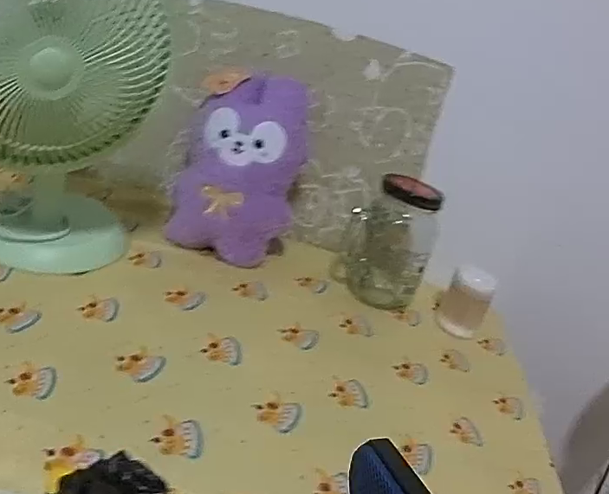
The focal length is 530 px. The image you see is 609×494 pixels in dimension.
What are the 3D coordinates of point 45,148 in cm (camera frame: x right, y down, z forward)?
(-21.0, -8.7, 40.3)

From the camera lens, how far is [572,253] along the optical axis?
69.8 cm

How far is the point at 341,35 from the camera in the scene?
0.609 m

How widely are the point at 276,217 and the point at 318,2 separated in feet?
0.869

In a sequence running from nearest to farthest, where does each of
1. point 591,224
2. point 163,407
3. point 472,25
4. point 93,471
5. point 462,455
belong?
1. point 93,471
2. point 163,407
3. point 462,455
4. point 472,25
5. point 591,224

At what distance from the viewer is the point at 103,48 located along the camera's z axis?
1.243 feet

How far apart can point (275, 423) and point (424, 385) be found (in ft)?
0.578

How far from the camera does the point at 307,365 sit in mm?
473

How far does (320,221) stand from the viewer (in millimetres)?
701

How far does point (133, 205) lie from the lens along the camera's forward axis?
0.657 m

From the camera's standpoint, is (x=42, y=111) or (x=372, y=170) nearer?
(x=42, y=111)

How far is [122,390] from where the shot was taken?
1.212 ft

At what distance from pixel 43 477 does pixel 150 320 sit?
7.86 inches

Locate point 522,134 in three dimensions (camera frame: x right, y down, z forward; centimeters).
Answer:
(28.9, -14.5, 64.2)

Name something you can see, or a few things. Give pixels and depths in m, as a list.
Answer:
- tabletop [241,311]: 0.516 m

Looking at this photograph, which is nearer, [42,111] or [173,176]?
[42,111]

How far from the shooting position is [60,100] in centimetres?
37.6

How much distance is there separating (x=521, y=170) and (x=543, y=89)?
0.357 ft
